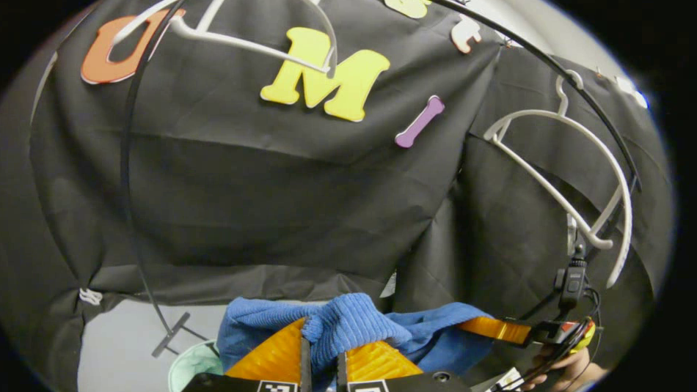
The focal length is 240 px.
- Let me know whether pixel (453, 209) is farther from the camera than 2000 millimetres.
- No
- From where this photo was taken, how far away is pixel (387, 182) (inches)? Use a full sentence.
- Pixel (387, 182) lies at roughly 31 inches from the camera.
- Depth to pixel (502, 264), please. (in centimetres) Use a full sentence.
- Pixel (502, 264) is at a depth of 64 centimetres.
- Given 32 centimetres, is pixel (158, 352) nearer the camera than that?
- No
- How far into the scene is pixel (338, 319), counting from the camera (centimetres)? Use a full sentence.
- In this image, the depth of pixel (338, 319) is roughly 11 centimetres.
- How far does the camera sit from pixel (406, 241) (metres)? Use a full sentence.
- The distance between the lens and pixel (406, 241) is 0.96 metres.
